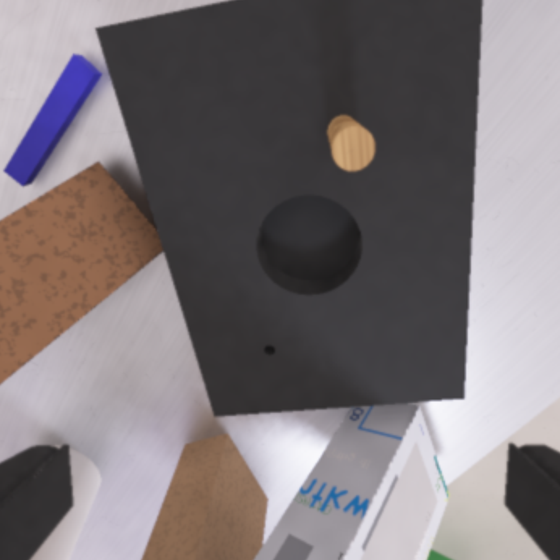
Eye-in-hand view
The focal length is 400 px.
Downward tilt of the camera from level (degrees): 65
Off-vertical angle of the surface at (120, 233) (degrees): 40
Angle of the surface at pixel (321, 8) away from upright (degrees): 90
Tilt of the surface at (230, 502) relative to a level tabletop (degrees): 90
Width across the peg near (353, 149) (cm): 1
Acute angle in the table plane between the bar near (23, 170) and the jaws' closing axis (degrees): 46
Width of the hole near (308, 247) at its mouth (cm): 5
